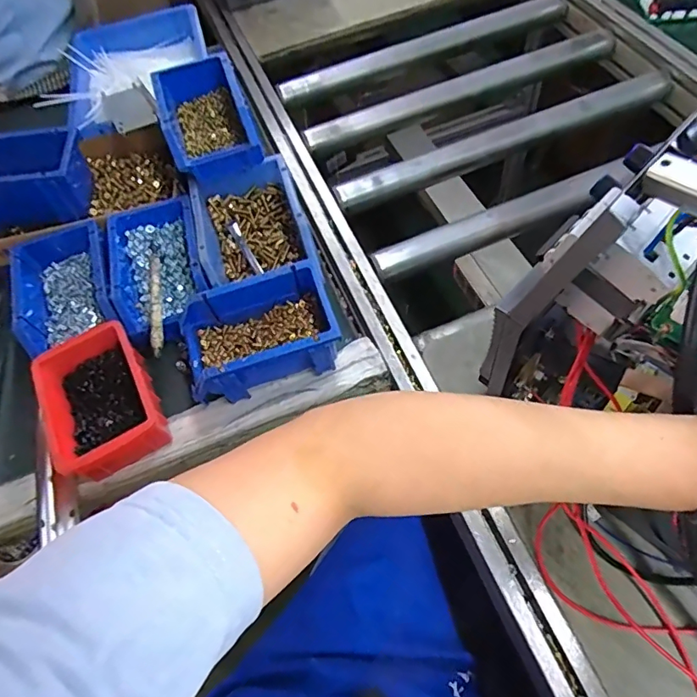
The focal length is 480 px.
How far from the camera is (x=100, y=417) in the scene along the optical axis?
525mm

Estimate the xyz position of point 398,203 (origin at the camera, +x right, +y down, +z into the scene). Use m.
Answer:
(0.142, -0.401, 1.349)

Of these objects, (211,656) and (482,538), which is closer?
(211,656)

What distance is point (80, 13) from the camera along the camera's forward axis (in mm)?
1057

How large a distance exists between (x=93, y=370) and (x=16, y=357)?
0.127 metres

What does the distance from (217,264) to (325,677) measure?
45.1 centimetres

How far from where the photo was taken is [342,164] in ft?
3.685

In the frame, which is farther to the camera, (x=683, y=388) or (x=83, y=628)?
(x=683, y=388)

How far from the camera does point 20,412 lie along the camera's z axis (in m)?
0.553

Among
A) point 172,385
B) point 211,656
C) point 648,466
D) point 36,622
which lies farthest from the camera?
point 172,385

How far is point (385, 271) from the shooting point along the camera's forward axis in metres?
0.661

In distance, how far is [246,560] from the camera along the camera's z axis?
212 mm

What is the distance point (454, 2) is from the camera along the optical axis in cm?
98.1

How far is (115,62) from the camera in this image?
849 millimetres

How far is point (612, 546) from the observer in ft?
1.401

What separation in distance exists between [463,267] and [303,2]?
2.014ft

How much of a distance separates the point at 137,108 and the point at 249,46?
273 millimetres

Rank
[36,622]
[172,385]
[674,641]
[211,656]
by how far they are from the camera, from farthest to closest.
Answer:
[172,385]
[674,641]
[211,656]
[36,622]

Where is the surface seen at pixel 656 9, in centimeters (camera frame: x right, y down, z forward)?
(53.4, -58.4, 83.1)

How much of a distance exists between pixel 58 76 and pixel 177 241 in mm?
735

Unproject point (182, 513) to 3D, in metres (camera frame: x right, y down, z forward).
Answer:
(-0.072, 0.072, 0.212)

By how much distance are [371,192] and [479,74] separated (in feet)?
1.004

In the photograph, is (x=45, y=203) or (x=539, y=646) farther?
(x=45, y=203)
